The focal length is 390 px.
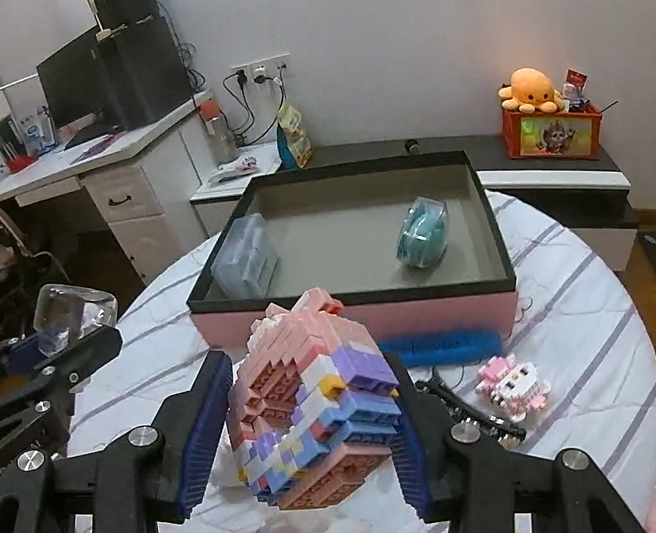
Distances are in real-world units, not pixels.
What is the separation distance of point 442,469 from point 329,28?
1386 millimetres

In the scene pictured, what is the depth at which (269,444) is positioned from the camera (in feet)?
0.299

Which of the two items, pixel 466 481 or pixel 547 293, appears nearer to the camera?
pixel 466 481

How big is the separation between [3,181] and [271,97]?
1.531 m

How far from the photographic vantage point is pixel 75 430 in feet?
0.983

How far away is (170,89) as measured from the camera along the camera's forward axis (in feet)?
4.035

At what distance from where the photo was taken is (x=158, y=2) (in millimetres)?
1159

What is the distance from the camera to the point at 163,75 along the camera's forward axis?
1.187 metres

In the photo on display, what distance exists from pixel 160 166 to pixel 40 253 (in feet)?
3.046

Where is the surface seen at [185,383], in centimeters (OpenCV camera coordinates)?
(-12.8, 10.7, 32.9)

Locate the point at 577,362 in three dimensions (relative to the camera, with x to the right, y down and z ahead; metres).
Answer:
(0.196, 0.074, 0.254)

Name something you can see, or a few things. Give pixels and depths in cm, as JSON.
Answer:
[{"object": "block model", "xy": [315, 401], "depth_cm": 8.2}, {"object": "cloth", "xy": [581, 274], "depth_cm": 31.8}, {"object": "box", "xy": [435, 315], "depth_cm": 29.4}, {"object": "teal roll", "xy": [423, 233], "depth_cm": 35.2}, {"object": "comb", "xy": [442, 347], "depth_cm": 29.1}]

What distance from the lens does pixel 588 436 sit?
0.679ft

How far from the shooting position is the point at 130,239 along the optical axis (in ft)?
4.206

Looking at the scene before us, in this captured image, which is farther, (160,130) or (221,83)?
(221,83)

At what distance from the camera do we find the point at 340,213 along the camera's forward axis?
1.587ft

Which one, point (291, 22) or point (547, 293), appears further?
point (291, 22)

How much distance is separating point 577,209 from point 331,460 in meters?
1.209
